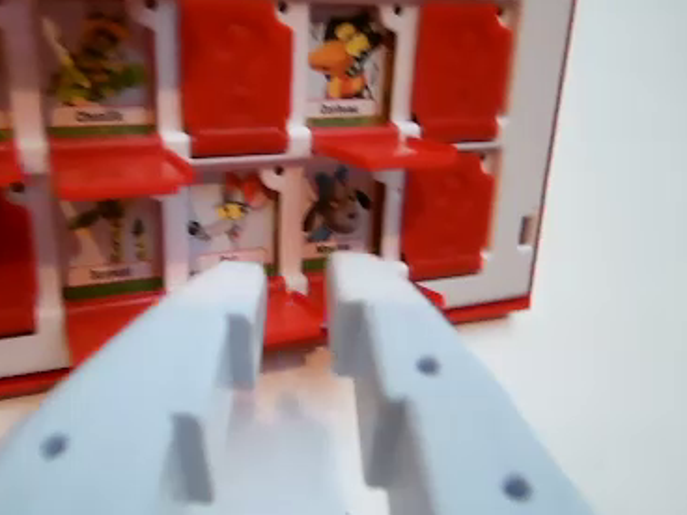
- I'd like the distance from the camera to the red-and-white game board at (547, 64). [inches] Use a full sentence.
- The depth of the red-and-white game board at (547, 64) is 7.1 inches.
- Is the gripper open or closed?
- The gripper is slightly open, with a narrow gap between its fingertips.
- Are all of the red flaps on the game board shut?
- No, several are folded down
- Report the point-to-point distance between the point at (473, 159) and the point at (600, 418). [inches] Use a full sentence.
- The estimated distance from the point at (600, 418) to the point at (473, 159) is 3.6 inches.
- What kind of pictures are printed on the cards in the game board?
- Colourful cartoon characters
- What is the depth value of the point at (600, 418) (inches)? Use a full sentence.
- From where the picture was taken, the point at (600, 418) is about 8.4 inches away.
- Tell me the distance between the point at (111, 25) and the red-and-white game board at (547, 64). [inches] Use a full sentence.
- From the point at (111, 25) to the red-and-white game board at (547, 64) it is 4.6 inches.
